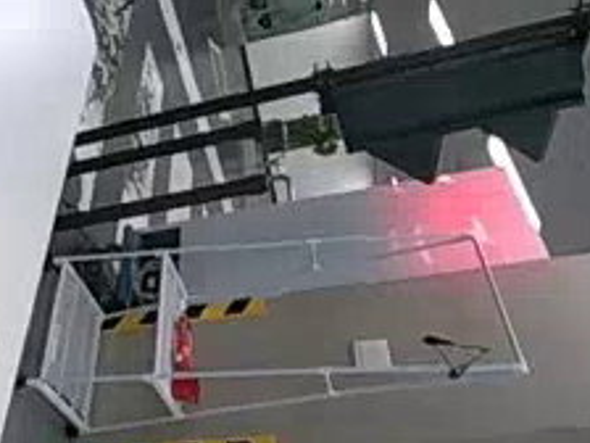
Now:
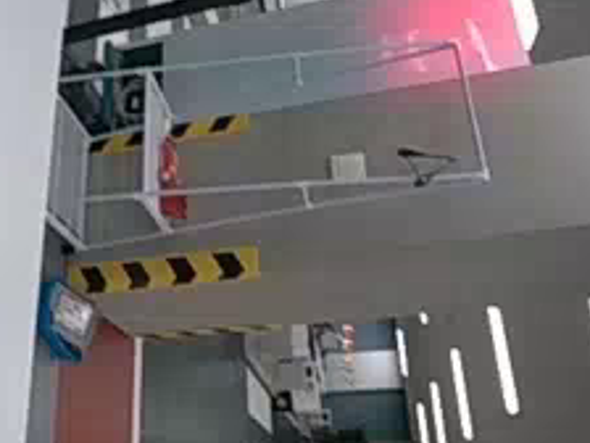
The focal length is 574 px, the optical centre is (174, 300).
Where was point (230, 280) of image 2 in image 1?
out of view
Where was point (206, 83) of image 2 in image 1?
[223, 266]
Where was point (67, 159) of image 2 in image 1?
[78, 333]
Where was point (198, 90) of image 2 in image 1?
[216, 272]
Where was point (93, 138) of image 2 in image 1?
[107, 315]
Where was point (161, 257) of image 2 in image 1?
out of view
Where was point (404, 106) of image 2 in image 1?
[425, 294]
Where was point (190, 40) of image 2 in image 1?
[208, 226]
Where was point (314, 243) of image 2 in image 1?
[339, 435]
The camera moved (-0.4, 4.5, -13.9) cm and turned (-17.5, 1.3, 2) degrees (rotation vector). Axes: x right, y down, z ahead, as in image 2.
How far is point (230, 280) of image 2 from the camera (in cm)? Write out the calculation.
Match in image 1: out of view, so can't triangulate
Estimated depth ≈ 230.0 cm
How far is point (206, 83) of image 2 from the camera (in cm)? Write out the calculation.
Match in image 1: (223, 266)
Lens distortion: small
Without the rotation = (223, 266) rotated by (17.5, -1.3, -2) degrees = (208, 80)
Parallax in y = 80 − 83 = -3 px, too small to triangulate
Estimated depth ≈ 253.3 cm
